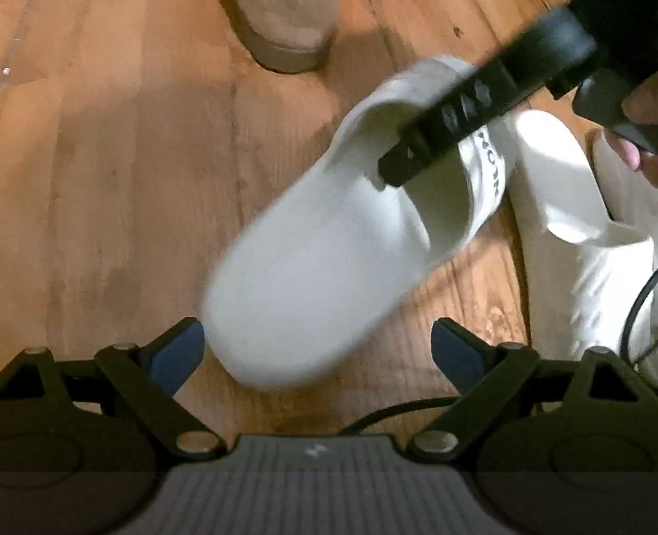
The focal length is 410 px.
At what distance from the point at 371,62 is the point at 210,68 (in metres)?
0.13

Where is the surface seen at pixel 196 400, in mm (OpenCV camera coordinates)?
(-75, 77, 215)

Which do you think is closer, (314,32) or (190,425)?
(190,425)

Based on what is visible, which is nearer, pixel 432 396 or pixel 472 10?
pixel 432 396

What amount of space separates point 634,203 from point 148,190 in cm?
39.0

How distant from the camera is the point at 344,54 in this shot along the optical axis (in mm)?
294

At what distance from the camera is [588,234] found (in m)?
0.27

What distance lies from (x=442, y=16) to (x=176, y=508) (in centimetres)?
42.2

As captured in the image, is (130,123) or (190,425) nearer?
(190,425)

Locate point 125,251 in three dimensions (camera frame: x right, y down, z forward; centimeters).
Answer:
(-12.3, -0.8, 22.4)

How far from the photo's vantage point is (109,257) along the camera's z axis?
0.725 ft

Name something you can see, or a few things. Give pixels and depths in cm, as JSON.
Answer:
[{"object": "matching white slide", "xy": [560, 197], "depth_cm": 27.8}, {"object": "tan fleece-lined slipper", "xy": [284, 6], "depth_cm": 24.2}]

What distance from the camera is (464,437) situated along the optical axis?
0.213 ft

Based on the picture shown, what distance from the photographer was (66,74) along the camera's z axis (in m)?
0.24

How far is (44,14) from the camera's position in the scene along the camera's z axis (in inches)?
9.58

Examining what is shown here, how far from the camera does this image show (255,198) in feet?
0.82

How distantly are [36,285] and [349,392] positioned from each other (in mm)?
205

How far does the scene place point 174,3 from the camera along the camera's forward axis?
0.27 meters
